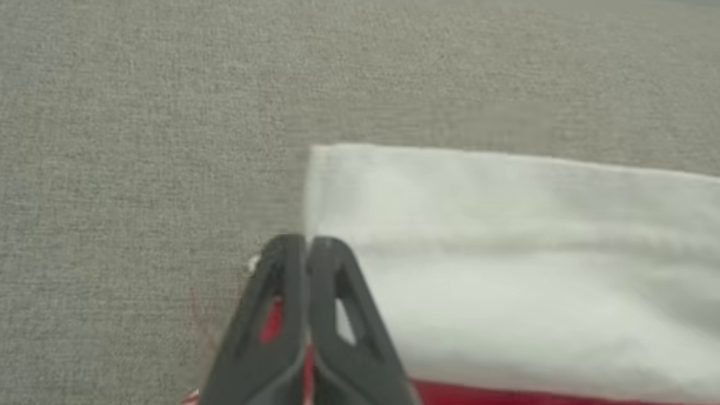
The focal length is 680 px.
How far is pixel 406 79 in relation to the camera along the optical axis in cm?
30.7

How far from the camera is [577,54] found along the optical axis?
1.193 ft

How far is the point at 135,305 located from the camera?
0.198 metres

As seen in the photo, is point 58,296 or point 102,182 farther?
point 102,182

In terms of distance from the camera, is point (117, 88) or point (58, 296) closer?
point (58, 296)

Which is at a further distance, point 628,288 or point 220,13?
point 220,13

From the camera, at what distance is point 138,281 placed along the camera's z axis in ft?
0.667

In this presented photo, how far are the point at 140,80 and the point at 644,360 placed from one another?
0.204 meters

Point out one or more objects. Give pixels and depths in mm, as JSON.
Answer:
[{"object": "white sleeve", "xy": [617, 272], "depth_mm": 141}]

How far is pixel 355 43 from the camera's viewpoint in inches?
12.47

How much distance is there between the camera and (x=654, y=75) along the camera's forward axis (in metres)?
0.369

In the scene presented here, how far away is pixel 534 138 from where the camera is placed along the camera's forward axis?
29.9 centimetres

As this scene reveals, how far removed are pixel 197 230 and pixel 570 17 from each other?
0.276 metres

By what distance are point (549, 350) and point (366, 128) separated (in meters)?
0.155

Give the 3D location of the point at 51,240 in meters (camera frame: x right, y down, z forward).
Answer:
(-0.098, 0.012, 0.204)

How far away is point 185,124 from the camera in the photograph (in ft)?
0.826

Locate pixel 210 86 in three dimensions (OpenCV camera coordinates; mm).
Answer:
(-60, -48, 270)

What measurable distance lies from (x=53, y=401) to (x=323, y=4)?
0.235m
